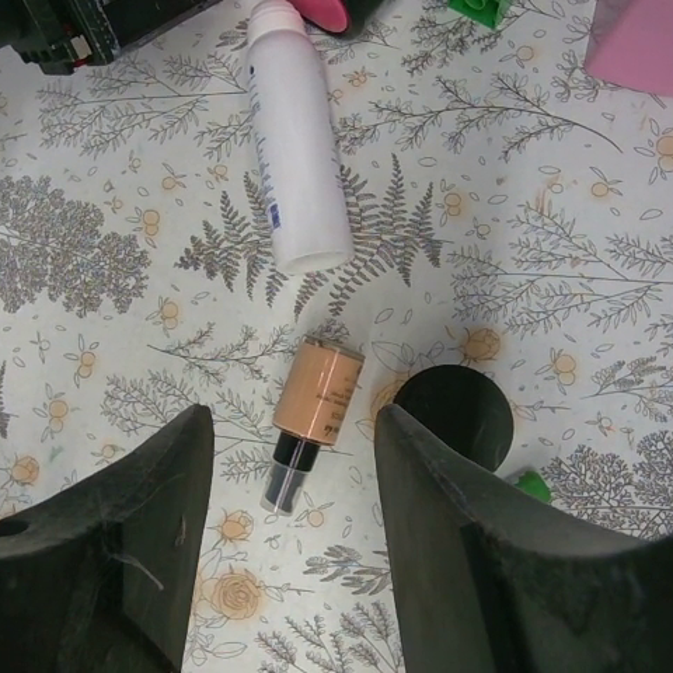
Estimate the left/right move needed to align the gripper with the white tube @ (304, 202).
right: 0.005 meters
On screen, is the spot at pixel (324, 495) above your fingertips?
no
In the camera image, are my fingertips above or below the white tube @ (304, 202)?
below
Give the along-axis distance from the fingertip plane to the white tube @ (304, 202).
roughly 0.180 meters
